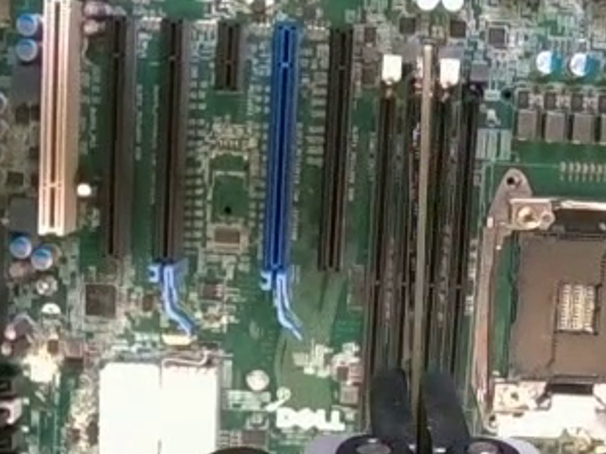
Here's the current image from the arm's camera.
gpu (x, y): no gpu visible
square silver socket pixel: x=577, y=308
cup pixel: cup not visible
